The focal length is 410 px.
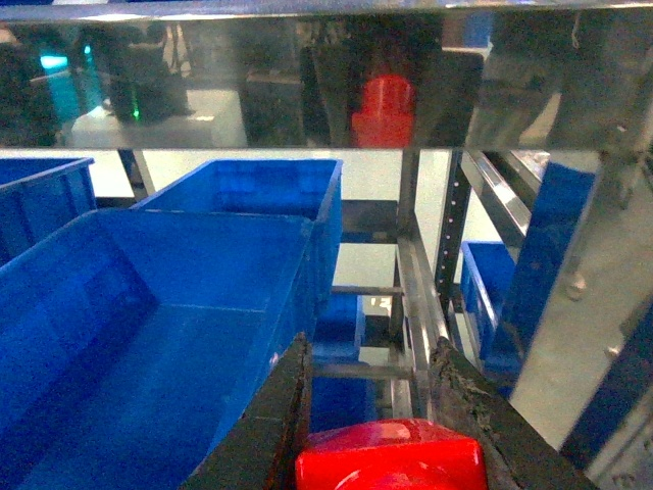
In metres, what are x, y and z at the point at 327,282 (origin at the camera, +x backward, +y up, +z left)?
(-0.692, -0.046, 0.010)

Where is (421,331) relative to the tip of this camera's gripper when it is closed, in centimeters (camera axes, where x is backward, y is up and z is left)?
(-51.9, -9.3, -12.6)

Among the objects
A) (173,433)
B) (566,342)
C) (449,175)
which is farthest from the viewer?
(449,175)

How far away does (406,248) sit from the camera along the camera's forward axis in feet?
2.804

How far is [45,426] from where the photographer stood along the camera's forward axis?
0.469m

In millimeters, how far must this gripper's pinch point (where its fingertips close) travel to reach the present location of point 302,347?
19

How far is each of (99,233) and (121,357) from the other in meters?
0.180

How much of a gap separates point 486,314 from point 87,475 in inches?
32.67

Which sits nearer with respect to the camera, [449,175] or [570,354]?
[570,354]

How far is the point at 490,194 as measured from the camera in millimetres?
613

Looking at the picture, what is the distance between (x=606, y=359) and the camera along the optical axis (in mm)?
171

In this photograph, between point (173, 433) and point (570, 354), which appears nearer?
point (570, 354)

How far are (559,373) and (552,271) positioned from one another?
0.055 m

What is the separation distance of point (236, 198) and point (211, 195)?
0.070m

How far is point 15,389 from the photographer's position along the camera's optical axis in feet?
1.536

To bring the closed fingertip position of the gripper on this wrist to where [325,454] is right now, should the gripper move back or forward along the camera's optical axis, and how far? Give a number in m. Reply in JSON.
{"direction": "back", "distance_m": 0.031}

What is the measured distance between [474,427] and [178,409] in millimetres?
491

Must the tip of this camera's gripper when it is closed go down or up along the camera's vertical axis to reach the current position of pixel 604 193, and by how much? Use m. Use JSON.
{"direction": "up", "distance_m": 0.042}

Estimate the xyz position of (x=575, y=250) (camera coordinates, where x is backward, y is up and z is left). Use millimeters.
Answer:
(-141, 2, -84)

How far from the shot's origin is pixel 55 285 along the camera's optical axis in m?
0.515

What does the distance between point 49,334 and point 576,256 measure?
0.581m

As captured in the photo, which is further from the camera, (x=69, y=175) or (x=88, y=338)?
(x=69, y=175)

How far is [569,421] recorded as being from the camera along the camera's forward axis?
0.200 m

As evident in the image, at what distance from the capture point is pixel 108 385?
0.519 m

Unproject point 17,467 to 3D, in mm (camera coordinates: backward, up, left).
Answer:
(-429, -222, 330)

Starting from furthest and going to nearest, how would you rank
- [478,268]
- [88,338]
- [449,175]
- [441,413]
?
[478,268] > [449,175] > [88,338] > [441,413]

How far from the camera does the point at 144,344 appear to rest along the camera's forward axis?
1.907ft
